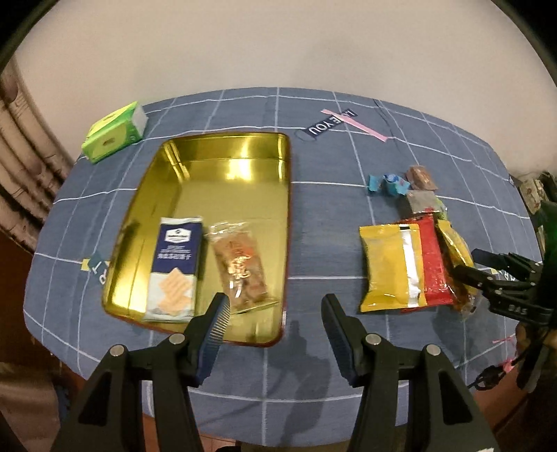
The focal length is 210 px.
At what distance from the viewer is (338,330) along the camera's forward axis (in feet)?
0.253

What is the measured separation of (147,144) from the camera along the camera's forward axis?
1.040ft

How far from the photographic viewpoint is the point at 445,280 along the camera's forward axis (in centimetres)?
17.4

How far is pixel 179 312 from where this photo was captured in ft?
0.586

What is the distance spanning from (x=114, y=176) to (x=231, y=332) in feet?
1.078

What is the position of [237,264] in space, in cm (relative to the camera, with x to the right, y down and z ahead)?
(-3.4, 2.3, 19.5)

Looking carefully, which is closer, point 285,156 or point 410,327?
point 410,327

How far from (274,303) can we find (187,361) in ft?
0.462

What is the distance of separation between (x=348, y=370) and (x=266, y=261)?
0.537ft

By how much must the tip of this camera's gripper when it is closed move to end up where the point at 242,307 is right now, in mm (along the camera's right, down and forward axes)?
(-29, 27, 54)

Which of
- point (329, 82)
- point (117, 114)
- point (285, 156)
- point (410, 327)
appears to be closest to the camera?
point (410, 327)

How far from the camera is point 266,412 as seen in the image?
0.490 feet

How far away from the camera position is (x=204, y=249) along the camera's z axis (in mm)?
226

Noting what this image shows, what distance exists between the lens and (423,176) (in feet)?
0.820

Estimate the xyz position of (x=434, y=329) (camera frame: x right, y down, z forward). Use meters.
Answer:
(0.182, 0.103, 0.177)

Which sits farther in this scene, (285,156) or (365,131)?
(365,131)

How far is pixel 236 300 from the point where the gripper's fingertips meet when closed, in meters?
0.067

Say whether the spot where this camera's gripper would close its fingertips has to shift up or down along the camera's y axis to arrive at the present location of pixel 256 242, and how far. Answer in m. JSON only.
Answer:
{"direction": "up", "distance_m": 0.032}

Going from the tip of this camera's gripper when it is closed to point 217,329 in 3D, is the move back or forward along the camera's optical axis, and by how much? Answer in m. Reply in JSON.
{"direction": "back", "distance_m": 0.046}

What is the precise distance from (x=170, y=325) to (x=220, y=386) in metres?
0.076

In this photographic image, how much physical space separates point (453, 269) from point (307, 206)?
0.633 ft

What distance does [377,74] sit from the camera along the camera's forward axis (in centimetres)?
33.4

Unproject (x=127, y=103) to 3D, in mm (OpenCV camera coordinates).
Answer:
(-402, -372, 390)

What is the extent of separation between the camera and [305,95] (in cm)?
37.8

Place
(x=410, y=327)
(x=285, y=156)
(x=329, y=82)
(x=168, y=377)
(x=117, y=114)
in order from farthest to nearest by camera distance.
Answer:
(x=329, y=82) > (x=117, y=114) > (x=285, y=156) > (x=410, y=327) > (x=168, y=377)

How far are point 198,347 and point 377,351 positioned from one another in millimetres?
63

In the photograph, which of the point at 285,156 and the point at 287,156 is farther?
the point at 285,156
